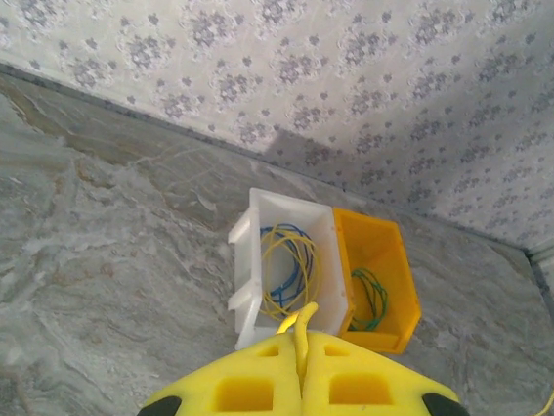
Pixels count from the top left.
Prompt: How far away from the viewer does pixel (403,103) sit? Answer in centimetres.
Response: Depth: 54.0 cm.

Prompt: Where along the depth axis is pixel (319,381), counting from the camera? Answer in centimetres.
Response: Roughly 6.8 cm.

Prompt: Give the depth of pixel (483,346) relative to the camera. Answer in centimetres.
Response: Pixel (483,346) sits about 64.4 cm away.

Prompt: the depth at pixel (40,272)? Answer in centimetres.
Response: That's 38.8 cm.

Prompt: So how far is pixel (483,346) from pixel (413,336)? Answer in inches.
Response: About 6.5 in apart.

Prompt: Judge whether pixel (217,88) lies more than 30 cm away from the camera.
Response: yes

